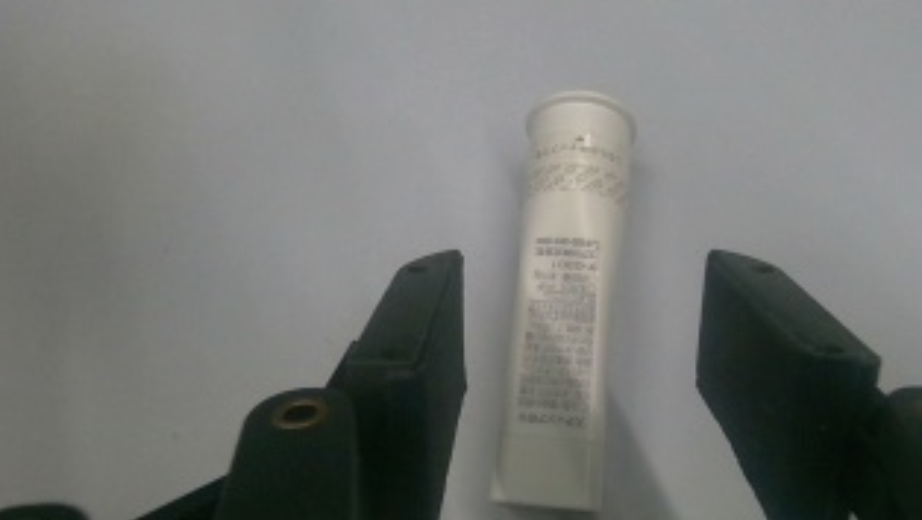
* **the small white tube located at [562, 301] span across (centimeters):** 2
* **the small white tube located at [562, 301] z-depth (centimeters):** 13
